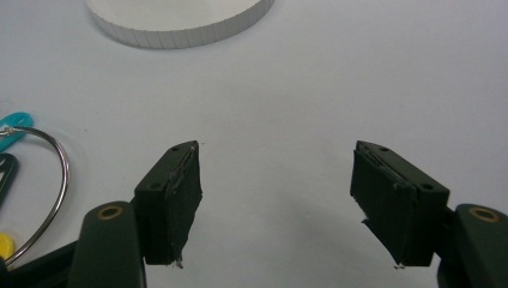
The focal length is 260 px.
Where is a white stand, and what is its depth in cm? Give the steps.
Pixel: (159, 24)
Opposite edges: (98, 24), (252, 24)
Apparent size = 252 - 98 = 154 px
True size: about 12.2 cm
Distance = focal length * true size / apparent size = 260 * 12.2 / 154 = 20.6 cm
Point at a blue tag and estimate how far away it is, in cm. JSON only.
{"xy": [19, 118], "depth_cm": 16.4}
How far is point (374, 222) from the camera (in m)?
0.084
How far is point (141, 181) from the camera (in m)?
0.068
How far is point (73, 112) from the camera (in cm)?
16.9
